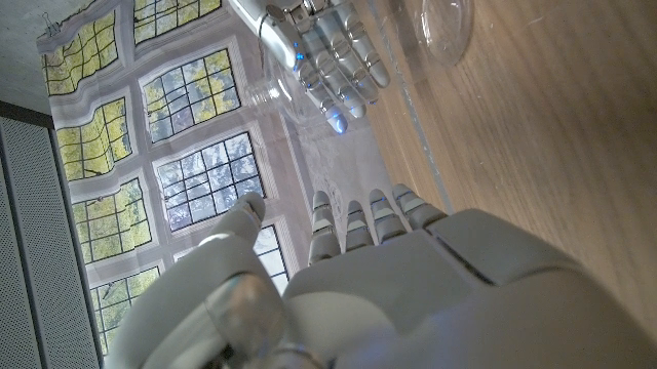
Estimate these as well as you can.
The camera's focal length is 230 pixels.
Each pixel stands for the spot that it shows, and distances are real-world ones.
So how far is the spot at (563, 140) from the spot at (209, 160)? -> 62.2 cm
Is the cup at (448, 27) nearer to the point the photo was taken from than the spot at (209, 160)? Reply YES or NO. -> YES
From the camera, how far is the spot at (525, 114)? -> 13.9 cm
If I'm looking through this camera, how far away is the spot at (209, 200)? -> 57.2 cm
